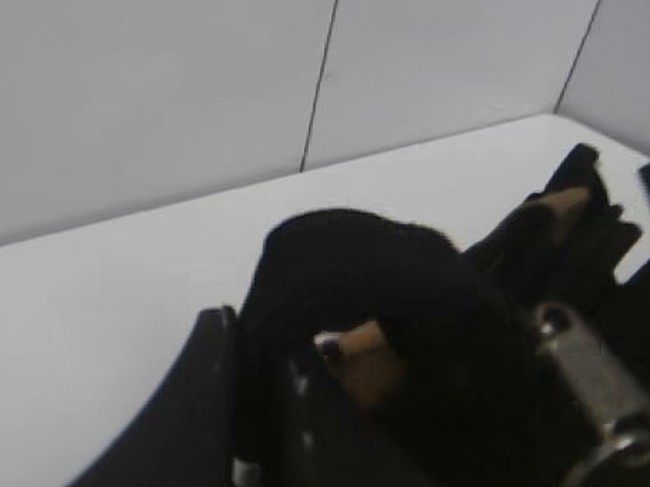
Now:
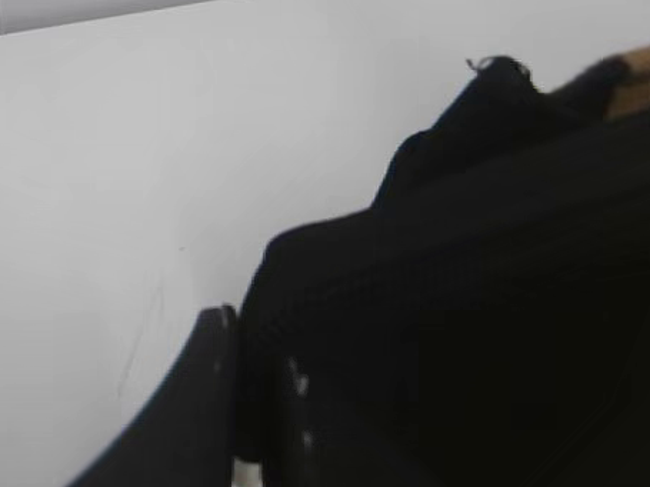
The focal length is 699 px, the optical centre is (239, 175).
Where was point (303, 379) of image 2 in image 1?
on the gripper
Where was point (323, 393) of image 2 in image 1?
on the gripper
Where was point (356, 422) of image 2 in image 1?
on the gripper
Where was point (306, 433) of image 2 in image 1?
on the gripper
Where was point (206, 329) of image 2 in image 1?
on the gripper
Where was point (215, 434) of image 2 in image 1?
on the gripper
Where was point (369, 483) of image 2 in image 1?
on the gripper
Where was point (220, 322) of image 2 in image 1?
on the gripper
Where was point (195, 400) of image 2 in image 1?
on the gripper
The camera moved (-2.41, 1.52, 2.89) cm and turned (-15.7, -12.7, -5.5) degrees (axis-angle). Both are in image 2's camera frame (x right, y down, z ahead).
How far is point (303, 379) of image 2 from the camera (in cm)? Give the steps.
Same point in image 1: it moves with the camera, so can't triangulate
Depth ≈ 9.3 cm
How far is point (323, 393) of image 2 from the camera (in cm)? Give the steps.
Same point in image 1: it moves with the camera, so can't triangulate
Depth ≈ 8.9 cm
